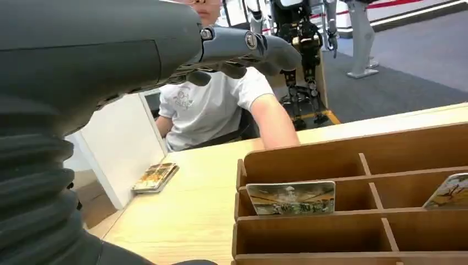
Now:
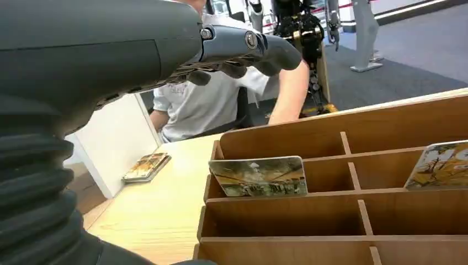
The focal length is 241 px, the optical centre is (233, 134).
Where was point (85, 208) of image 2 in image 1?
[97, 219]
